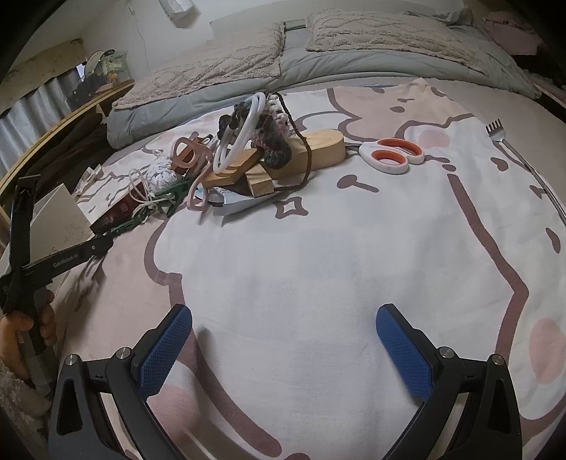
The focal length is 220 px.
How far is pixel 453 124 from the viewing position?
187mm

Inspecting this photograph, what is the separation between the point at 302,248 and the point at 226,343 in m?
0.074

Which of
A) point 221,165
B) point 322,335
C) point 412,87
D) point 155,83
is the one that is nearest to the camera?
point 322,335

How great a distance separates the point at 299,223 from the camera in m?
0.155

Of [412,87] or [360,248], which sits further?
[412,87]

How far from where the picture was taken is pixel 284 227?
156 mm

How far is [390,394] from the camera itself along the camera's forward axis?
2.81 inches

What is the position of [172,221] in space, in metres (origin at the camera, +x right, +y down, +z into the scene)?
(-0.114, -0.022, 0.201)

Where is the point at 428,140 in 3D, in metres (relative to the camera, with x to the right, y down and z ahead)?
(0.159, -0.114, 0.184)

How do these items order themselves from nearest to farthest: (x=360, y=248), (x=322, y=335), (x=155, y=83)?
(x=322, y=335)
(x=360, y=248)
(x=155, y=83)

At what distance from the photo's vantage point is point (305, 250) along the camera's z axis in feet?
0.449

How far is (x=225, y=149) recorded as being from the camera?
0.205 m

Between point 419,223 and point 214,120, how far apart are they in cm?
39.7

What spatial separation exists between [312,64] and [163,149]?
1.690 feet

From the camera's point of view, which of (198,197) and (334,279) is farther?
(198,197)

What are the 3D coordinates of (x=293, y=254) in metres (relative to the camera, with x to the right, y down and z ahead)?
(0.005, 0.007, 0.137)

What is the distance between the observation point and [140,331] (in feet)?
0.402

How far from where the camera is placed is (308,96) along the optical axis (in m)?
0.325

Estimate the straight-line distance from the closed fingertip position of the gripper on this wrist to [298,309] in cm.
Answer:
1.8

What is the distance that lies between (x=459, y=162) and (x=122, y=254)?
0.360 meters

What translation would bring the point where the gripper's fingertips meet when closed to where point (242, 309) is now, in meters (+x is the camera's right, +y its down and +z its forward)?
(-0.025, 0.001, -0.010)

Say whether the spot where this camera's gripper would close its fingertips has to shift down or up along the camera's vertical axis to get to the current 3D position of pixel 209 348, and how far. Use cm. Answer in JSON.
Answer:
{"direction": "down", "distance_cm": 2.2}

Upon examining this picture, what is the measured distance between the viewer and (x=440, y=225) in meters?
0.118

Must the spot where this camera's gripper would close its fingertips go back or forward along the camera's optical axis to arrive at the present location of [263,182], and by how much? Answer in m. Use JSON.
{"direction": "forward", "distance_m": 0.036}

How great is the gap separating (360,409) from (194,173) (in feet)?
0.849

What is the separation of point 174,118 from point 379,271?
0.797m
